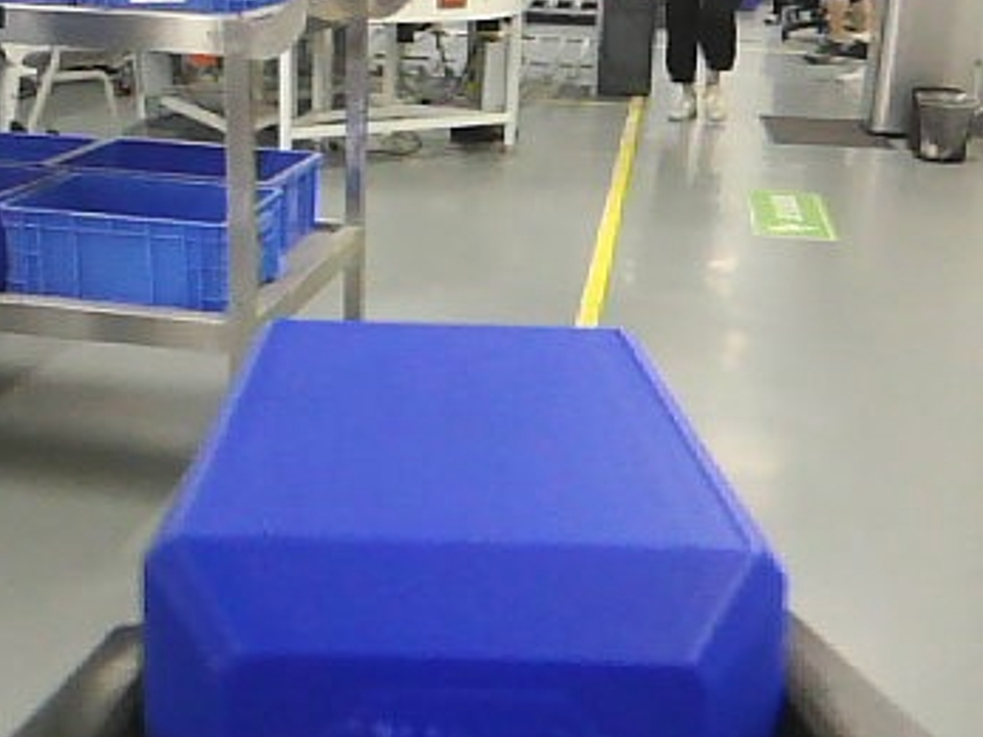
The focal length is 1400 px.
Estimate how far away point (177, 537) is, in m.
0.101
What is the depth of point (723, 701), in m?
0.093
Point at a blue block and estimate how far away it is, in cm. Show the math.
Pixel: (454, 565)
Endpoints: (147, 702), (779, 688)
Apparent size = √((779 - 147)² + (702 - 688)²) = 632 px
Real size ≈ 4.5 cm
Depth = focal length · real size / apparent size = 1400 · 4.5 / 632 = 10.0 cm
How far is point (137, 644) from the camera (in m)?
0.106
